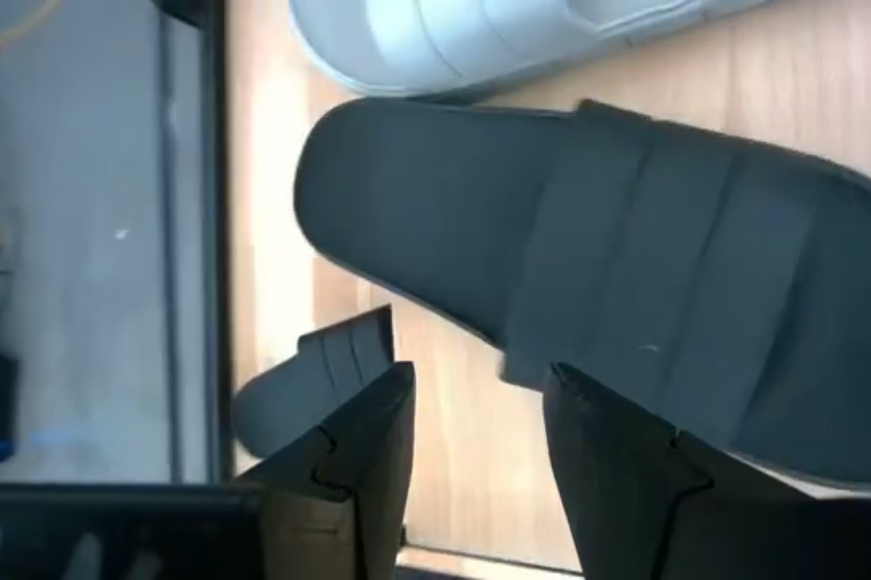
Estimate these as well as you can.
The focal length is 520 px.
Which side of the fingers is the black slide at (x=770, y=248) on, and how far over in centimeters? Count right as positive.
9.3
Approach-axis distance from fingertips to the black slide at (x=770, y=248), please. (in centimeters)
5.9
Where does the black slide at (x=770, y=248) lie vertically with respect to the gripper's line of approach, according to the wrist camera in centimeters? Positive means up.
1.4
